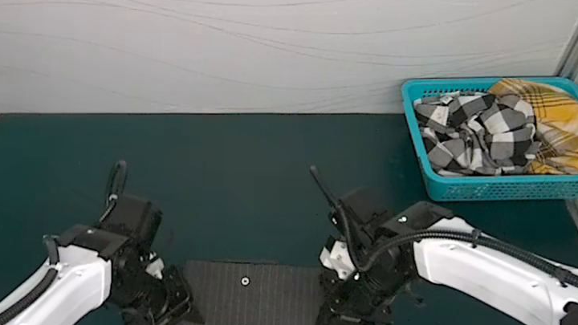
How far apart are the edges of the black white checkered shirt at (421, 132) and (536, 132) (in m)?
0.199
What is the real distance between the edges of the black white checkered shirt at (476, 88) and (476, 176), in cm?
17.0
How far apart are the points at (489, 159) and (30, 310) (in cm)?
85.6
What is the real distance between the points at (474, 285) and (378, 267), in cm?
12.2
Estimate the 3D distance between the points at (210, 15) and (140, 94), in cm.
24.6
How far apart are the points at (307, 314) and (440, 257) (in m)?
0.362
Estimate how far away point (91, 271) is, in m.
0.596
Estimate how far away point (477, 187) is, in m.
1.058
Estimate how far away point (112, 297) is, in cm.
64.3
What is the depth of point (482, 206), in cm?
108.6
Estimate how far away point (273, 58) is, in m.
1.184
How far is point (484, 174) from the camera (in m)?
1.074
